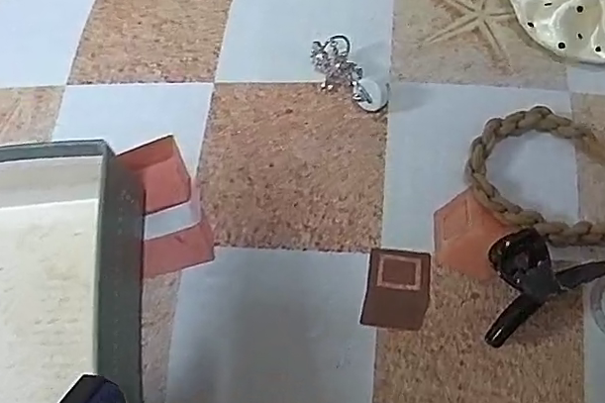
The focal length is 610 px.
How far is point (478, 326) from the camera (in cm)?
19.0
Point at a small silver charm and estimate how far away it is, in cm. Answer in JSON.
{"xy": [332, 57], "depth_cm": 22.3}
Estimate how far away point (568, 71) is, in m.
0.222
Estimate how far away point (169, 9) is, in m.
0.239
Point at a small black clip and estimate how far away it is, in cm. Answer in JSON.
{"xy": [519, 254], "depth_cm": 18.5}
